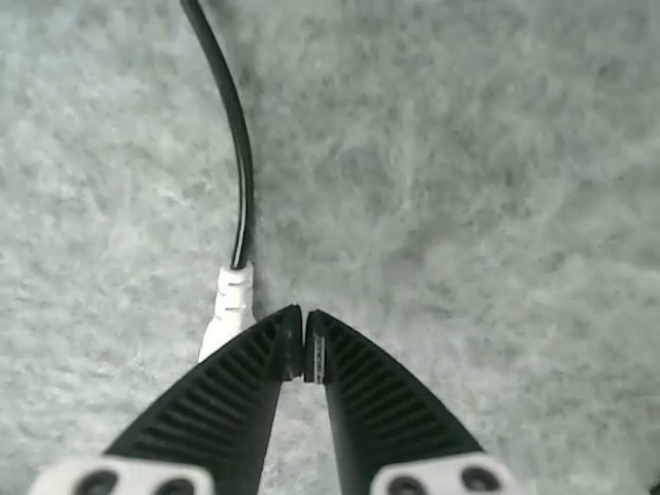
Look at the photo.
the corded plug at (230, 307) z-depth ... 5.4 inches
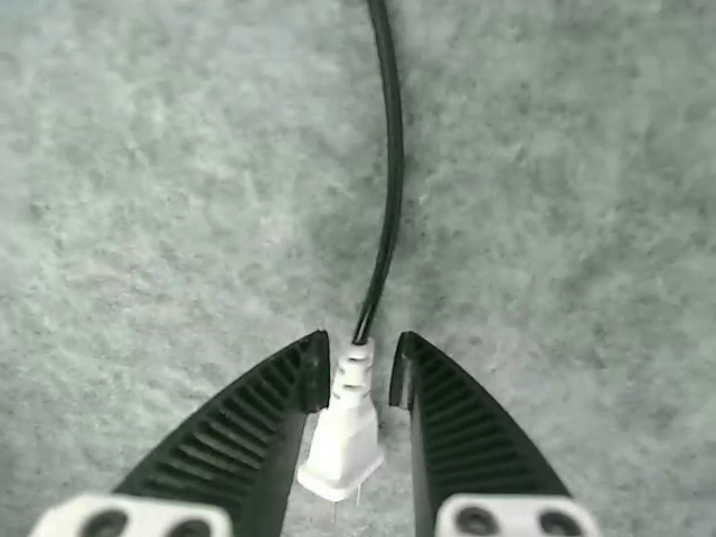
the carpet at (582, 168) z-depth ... 4.6 inches
